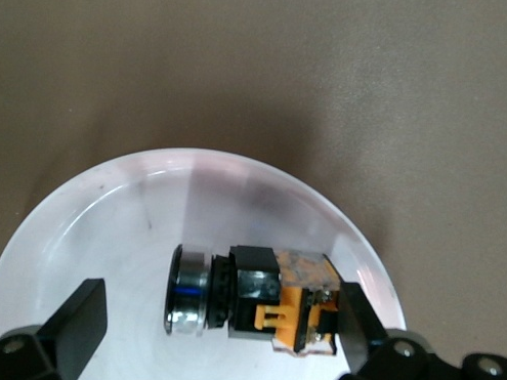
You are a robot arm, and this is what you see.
Centering the claw on the plate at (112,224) means moving it 5 cm to the left and 2 cm up.
